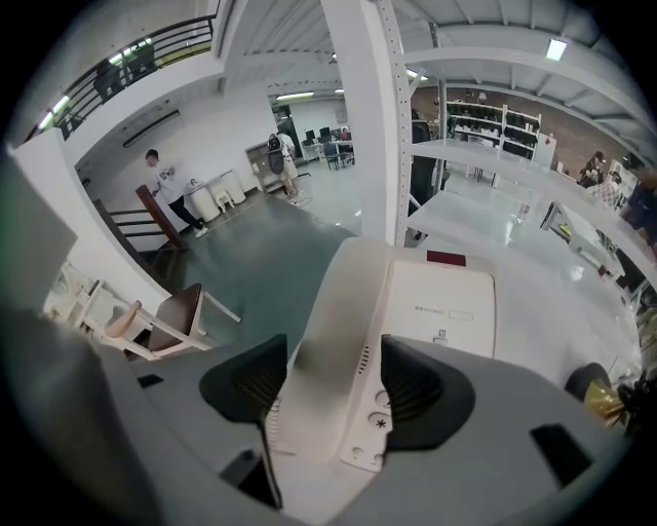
Input: Which is further into the scene, the spot at [439, 156] or the spot at [427, 318]?
Output: The spot at [439, 156] is further.
Input: Is it the spot at [275, 279] or the spot at [216, 276] that's closer to the camera?
Output: Looks like the spot at [275, 279].
Input: Estimate the depth separation of the spot at [223, 163] relative to the spot at [266, 215]. [metres]
Output: Approximately 0.46 meters.
